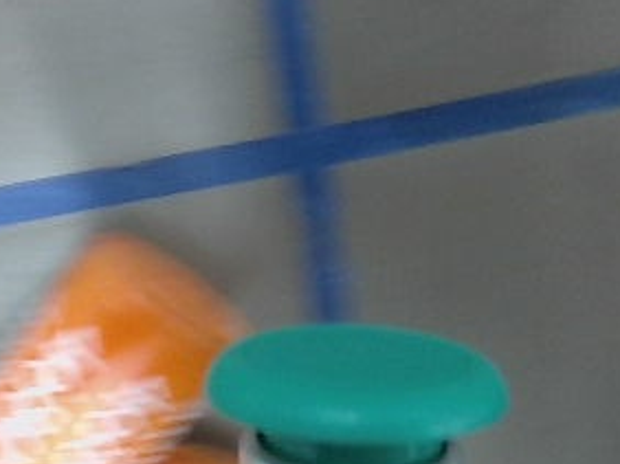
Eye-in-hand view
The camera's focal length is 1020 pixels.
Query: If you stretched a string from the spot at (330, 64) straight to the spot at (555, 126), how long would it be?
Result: about 6.2 cm
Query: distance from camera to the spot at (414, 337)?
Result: about 15.1 cm
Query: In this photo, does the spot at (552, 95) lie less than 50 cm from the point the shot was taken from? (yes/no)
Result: yes
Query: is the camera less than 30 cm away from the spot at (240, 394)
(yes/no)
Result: yes
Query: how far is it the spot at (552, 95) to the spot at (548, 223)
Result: about 3.4 cm
